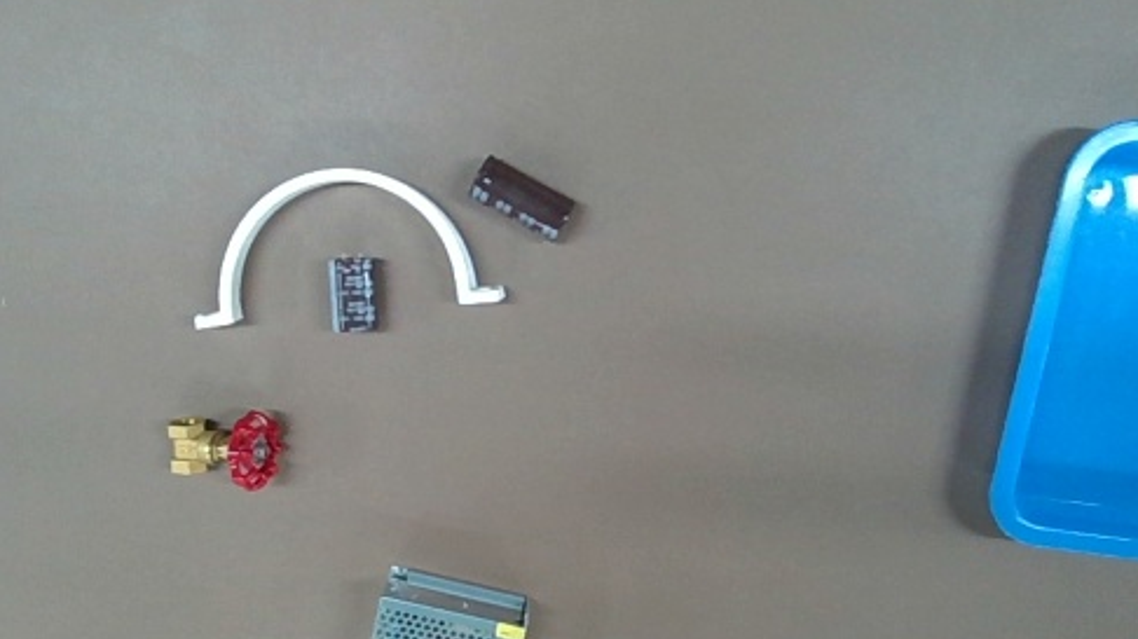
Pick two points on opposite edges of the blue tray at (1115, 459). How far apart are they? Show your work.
Physical size ≈ 26.1 cm
Edges: (1111, 127), (1111, 553)
Size in pixels = 553 - 127 = 426 px
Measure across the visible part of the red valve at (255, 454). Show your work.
Physical size ≈ 5.0 cm
Edges: (255, 413), (255, 490)
Size in pixels = 490 - 413 = 77 px
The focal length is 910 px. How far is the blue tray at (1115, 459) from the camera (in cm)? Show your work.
Distance = focal length * physical size / size in pixels = 910 * 26.1 / 426 = 55.8 cm
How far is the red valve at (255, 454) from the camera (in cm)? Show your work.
Distance = focal length * physical size / size in pixels = 910 * 5.0 / 77 = 59.1 cm
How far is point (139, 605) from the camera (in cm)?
65.2
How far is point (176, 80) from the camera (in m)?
0.580
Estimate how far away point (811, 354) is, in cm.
59.0
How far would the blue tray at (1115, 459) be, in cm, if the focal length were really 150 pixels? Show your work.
Distance = focal length * physical size / size in pixels = 150 * 26.1 / 426 = 9.2 cm
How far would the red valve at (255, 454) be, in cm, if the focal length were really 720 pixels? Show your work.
Distance = focal length * physical size / size in pixels = 720 * 5.0 / 77 = 46.8 cm
